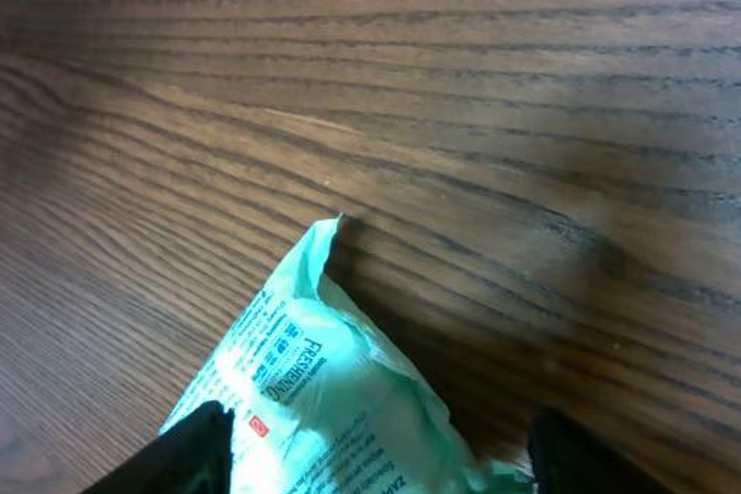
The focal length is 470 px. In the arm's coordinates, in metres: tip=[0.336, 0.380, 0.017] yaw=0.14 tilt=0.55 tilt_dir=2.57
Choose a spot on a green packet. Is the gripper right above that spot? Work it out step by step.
Green packet: pixel (351, 451)
Where the gripper would land: (393, 428)
Error right in the picture ≈ -0.005 m
Error up in the picture ≈ -0.002 m
Picture right, in the arm's axes = (cos(yaw), sin(yaw)) = (cos(0.14), sin(0.14)) = (0.990, 0.140)
Picture up, in the arm's axes = (-sin(yaw), cos(yaw)) = (-0.140, 0.990)
Move = error right × picture right + error up × picture up = -0.005 × (0.990, 0.140) + (-0.002) × (-0.140, 0.990) = (-0.005, -0.003) m
Target = tip + move = (0.336, 0.380) + (-0.005, -0.003) = (0.331, 0.377) m
Distance to move = √((-0.005)² + (-0.003)²) = 0.006 m
Lined up (within 0.02 m)? 0.006 < 0.02, so yes
